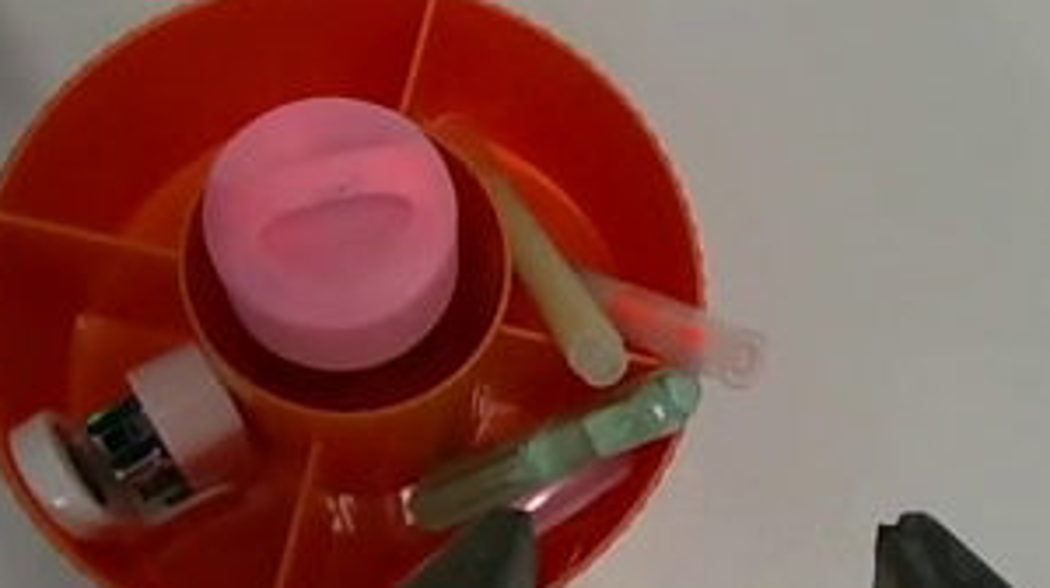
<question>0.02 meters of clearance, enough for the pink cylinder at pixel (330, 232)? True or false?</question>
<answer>False.</answer>
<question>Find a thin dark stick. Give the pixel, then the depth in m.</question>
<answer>No thin dark stick visible.</answer>
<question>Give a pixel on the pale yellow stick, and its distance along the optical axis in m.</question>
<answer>(558, 288), 0.288 meters</answer>
